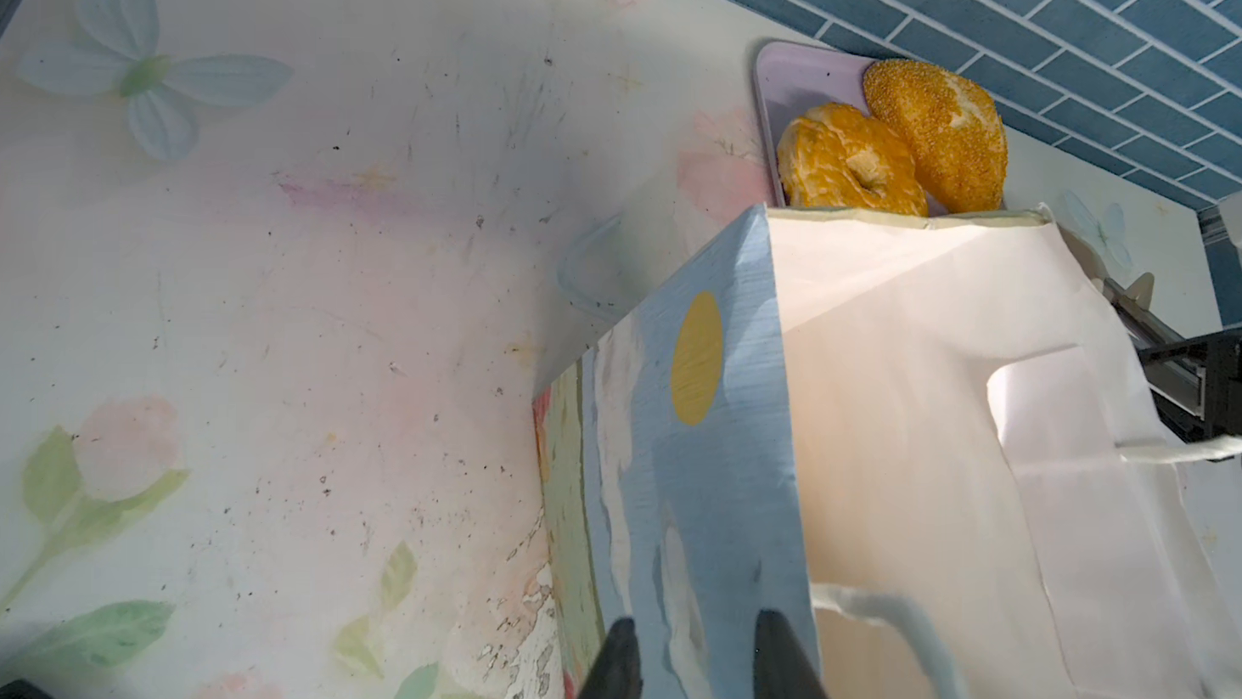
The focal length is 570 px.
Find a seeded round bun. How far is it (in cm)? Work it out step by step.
Position in the image: (930, 104)
Edge pixels: (910, 153), (991, 97)
Size in the image = √((991 − 910)² + (153 − 97)²) = 98 px
Physical size ≈ 9.2 cm
Distance from the camera = focal length × physical size ÷ size in the image = 570 × 9.2 ÷ 98 = 53.5 cm
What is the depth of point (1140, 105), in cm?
61.8
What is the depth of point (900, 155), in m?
0.477
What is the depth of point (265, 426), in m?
0.290
